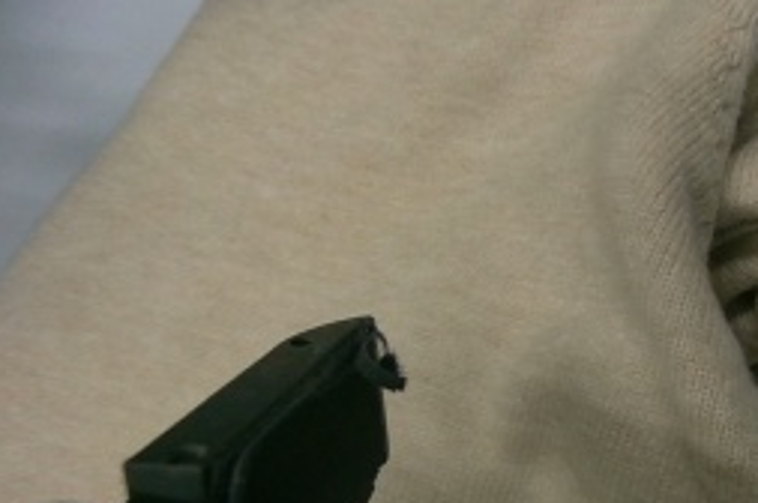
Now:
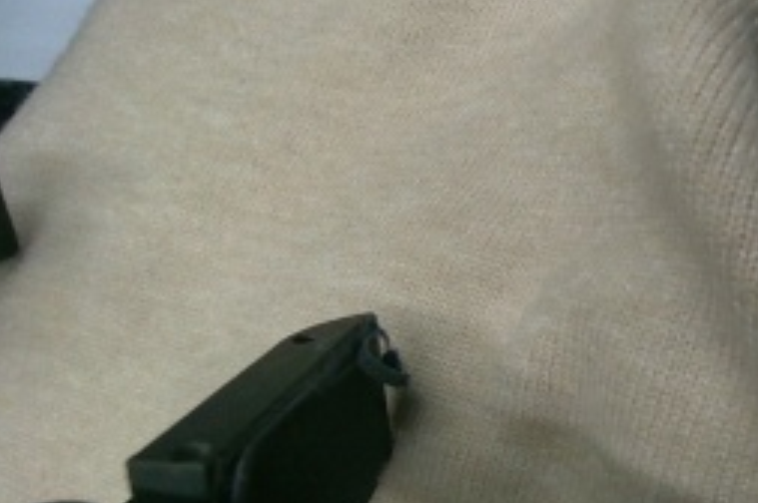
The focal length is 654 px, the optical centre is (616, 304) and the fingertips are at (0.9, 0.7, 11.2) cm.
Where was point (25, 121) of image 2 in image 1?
[94, 181]
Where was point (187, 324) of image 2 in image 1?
[240, 361]
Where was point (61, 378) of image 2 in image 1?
[133, 402]
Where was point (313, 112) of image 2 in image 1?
[345, 189]
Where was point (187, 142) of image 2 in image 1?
[239, 208]
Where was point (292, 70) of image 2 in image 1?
[328, 153]
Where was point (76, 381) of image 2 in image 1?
[146, 405]
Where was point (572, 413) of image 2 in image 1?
[553, 439]
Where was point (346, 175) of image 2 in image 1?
[373, 243]
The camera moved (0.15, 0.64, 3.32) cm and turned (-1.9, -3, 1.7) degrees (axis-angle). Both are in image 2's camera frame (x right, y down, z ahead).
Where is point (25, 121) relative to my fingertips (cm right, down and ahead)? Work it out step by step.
Match in image 1: (94, 181)
Lens distortion: small
Corrected for the turn = (94, 181) rotated by (1.9, 3, -1.7) degrees = (141, 178)
Disparity in x = 141 − 25 = 116 px
Pixels from centre = 141 − 616 = -475 px
Depth = (focal length × move right − pixels from centre × move ahead) ÷ disparity = (654 × 0.15 − (-475) × 3.32) ÷ 116 = (98.1 − (-1577)) ÷ 116 = 1675.1 ÷ 116 = 14.4 cm
Right of the camera = (x − centre x) × depth ÷ focal length = (25 − 616) × 14.4 ÷ 654 = -13.0 cm
Down from the camera = (y − centre y) × depth ÷ focal length = (121 − 304) × 14.4 ÷ 654 = -4.0 cm
Offset = (right, down, depth) − fingertips = (-13.0, -4.0, 14.4) − (0.9, 0.7, 11.2) = (-13.9, -4.7, 3.2) cm
Between the fingers? no
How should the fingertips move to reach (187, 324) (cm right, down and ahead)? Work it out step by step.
Match in image 1: (240, 361)
Lens distortion: small
Corrected for the turn = (240, 361) rotated by (1.9, 3, -1.7) degrees = (287, 348)
Disparity in x = 287 − 187 = 100 px
Pixels from centre = 287 − 616 = -329 px
Depth = (focal length × move right − pixels from centre × move ahead) ÷ disparity = (654 × 0.15 − (-329) × 3.32) ÷ 100 = (98.1 − (-1092.28)) ÷ 100 = 1190.38 ÷ 100 = 11.9 cm
Right of the camera = (x − centre x) × depth ÷ focal length = (187 − 616) × 11.9 ÷ 654 = -7.8 cm
Down from the camera = (y − centre y) × depth ÷ focal length = (324 − 304) × 11.9 ÷ 654 = 0.4 cm
Offset = (right, down, depth) − fingertips = (-7.8, 0.4, 11.9) − (0.9, 0.7, 11.2) = (-8.7, -0.3, 0.7) cm
Between the fingers? no
